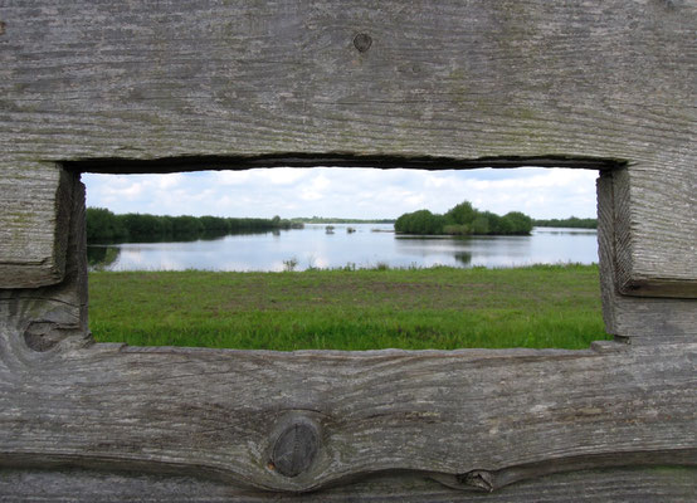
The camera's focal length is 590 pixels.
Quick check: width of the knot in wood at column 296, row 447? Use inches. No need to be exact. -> Roughly 1 in.
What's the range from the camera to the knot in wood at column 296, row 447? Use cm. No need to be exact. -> That's 39 cm.
